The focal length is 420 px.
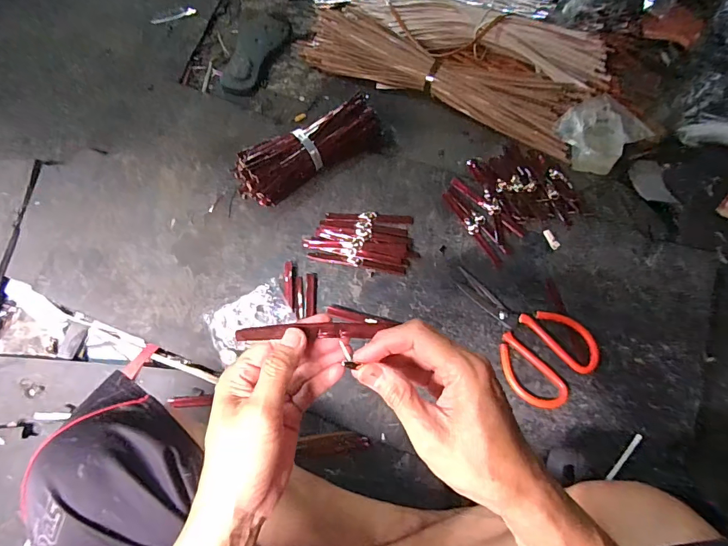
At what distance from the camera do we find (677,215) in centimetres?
67.7

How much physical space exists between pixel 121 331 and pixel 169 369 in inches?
3.80

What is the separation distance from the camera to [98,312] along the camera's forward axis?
24.60 inches

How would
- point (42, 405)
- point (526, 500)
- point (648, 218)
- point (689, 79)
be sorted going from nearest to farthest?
1. point (526, 500)
2. point (42, 405)
3. point (648, 218)
4. point (689, 79)

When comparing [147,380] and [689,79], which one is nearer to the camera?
[147,380]

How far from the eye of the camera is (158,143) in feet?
2.445

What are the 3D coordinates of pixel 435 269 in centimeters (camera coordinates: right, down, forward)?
(11.0, -0.5, 63.8)

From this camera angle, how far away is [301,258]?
0.644 metres

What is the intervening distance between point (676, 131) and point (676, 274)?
0.933 feet

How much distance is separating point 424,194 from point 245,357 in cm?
45.9

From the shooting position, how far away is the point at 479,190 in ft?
2.195

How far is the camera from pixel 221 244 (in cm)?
66.6

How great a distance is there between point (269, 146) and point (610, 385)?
607 mm

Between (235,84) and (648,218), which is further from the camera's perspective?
(235,84)

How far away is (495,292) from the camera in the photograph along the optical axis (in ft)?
2.027

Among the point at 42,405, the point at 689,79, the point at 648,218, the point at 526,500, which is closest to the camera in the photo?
the point at 526,500

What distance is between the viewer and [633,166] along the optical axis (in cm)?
74.1

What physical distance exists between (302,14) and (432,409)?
92.8cm

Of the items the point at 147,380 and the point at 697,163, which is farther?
the point at 697,163

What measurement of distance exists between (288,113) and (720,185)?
745 mm

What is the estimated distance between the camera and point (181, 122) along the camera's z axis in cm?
76.6

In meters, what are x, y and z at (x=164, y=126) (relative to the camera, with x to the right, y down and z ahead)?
(-0.368, -0.270, 0.761)

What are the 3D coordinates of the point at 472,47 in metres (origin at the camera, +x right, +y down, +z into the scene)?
(0.204, -0.425, 0.778)
